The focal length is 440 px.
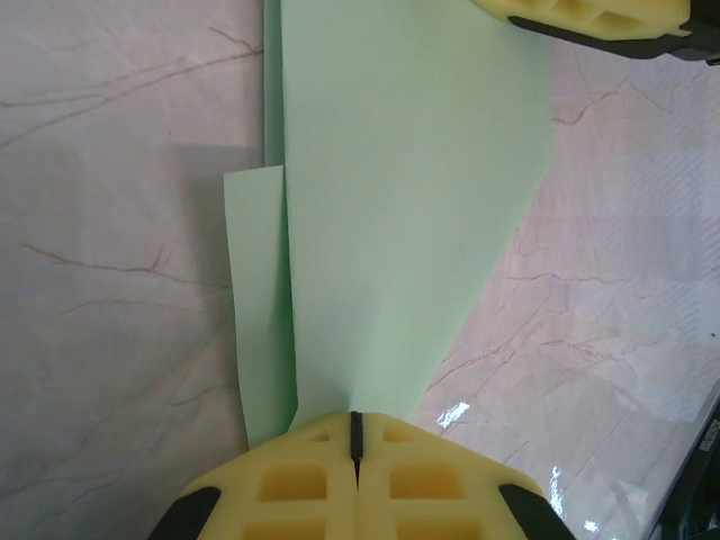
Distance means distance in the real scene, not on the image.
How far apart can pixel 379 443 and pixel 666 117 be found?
22.8 cm

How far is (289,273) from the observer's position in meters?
0.082

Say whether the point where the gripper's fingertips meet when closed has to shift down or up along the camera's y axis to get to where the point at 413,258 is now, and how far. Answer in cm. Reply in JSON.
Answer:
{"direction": "up", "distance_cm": 3.8}

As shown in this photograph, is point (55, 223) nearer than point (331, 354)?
Yes

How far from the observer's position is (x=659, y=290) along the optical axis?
9.20 inches

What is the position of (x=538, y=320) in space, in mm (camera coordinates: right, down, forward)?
(62, 16, 148)

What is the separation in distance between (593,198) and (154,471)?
168 mm

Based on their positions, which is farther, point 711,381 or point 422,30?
point 711,381

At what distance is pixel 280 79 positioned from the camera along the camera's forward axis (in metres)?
0.077

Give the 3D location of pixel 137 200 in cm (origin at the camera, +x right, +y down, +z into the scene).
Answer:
(-3.2, -1.0, 6.4)

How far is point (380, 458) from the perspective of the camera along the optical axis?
70 mm

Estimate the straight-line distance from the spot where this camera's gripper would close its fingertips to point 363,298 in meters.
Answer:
0.029

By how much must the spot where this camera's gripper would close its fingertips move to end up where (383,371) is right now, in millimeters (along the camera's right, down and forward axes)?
(6, -12, 8)

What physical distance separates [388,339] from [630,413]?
0.188 meters

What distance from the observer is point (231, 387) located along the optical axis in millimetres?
77

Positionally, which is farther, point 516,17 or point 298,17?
point 516,17

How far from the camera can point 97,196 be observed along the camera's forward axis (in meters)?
0.061

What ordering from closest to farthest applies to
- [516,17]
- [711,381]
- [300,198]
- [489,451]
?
[300,198], [516,17], [489,451], [711,381]

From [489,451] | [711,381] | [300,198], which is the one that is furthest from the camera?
[711,381]

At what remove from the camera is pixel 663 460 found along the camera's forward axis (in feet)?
0.890

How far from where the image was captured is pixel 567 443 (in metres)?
0.174

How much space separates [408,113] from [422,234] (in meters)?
0.027

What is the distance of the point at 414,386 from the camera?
0.108 meters

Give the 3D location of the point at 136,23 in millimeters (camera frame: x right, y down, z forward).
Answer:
(-31, -35, 62)

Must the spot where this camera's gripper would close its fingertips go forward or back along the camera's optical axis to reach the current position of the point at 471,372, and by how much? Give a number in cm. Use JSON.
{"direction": "forward", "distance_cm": 3.2}

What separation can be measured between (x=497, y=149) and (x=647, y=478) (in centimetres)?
24.2
